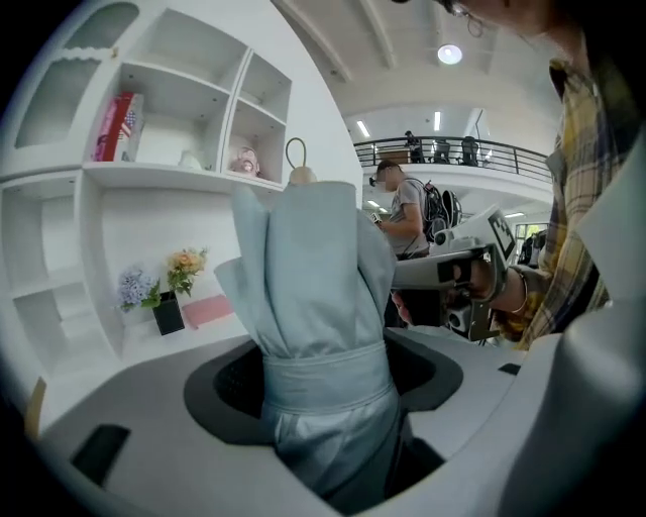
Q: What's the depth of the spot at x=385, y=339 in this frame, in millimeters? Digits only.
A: 89
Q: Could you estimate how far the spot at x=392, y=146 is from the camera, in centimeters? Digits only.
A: 342.5
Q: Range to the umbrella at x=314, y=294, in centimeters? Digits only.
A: 7.7
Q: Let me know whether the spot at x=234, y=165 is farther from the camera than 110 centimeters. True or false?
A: false
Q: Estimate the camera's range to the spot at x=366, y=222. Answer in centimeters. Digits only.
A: 9.2
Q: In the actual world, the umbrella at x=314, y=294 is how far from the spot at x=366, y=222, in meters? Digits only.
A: 0.054
